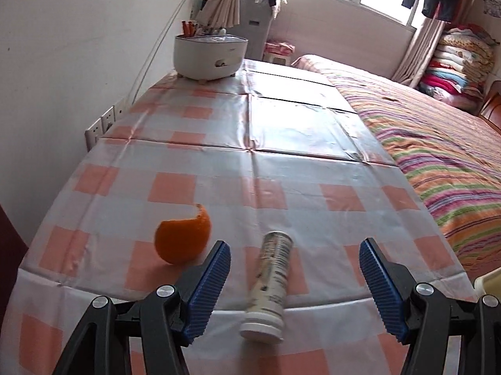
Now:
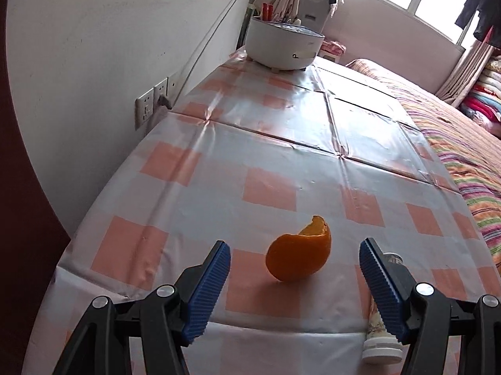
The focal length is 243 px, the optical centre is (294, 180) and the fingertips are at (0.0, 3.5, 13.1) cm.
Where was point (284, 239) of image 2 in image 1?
[163, 225]
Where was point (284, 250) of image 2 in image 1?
[165, 236]
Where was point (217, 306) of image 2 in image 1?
[119, 285]
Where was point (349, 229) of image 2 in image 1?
[244, 215]
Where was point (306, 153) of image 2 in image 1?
[214, 152]
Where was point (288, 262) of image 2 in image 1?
[168, 245]
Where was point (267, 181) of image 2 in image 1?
[171, 182]
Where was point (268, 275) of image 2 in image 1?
[159, 258]
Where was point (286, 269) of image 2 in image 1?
[168, 251]
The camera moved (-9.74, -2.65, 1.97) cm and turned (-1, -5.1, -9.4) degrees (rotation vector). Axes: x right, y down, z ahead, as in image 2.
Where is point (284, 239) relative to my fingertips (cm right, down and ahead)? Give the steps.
In image 1: (163, 225)
Lens distortion: too large to triangulate
Depth ≈ 18.1 cm
Right of the camera = (x - centre x) · depth / focal length = (284 - 294) · 18.1 / 243 = -0.7 cm
Down from the camera = (y - centre y) · depth / focal length = (239 - 180) · 18.1 / 243 = 4.4 cm
Offset = (right, down, depth) - fingertips = (-0.7, 4.4, 18.1) - (0.0, 3.5, 13.1) = (-0.7, 0.9, 5.0) cm
Would the fingertips close on that exact spot? no
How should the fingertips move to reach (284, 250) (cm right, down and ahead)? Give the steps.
In image 1: (165, 236)
Lens distortion: too large to triangulate
Depth ≈ 17.8 cm
Right of the camera ≈ -0.8 cm
Down from the camera ≈ 5.3 cm
Offset = (right, down, depth) - fingertips = (-0.8, 5.3, 17.8) - (0.0, 3.5, 13.1) = (-0.8, 1.8, 4.7) cm
Would the fingertips close on that exact spot? no
